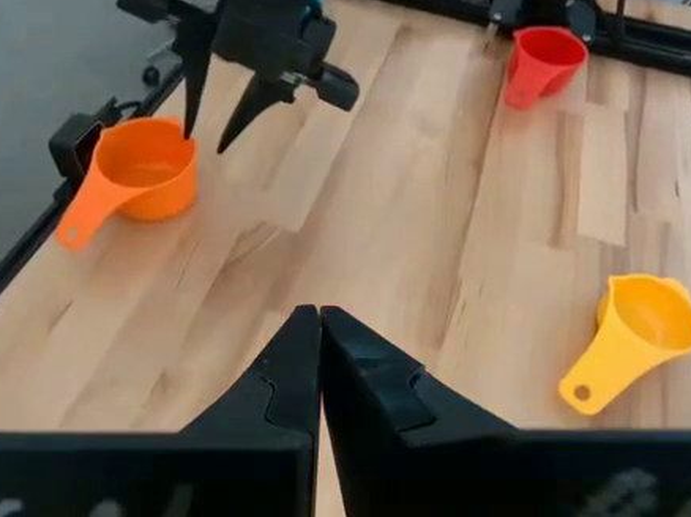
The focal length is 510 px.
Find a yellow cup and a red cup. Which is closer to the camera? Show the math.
Yellow cup: at (649, 319), depth ≈ 39.9 cm
Red cup: at (551, 51), depth ≈ 58.5 cm
Comparison: 39.9 < 58.5
Closer: yellow cup
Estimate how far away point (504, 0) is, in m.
0.651
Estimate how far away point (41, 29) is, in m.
2.062
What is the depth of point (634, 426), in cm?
36.1
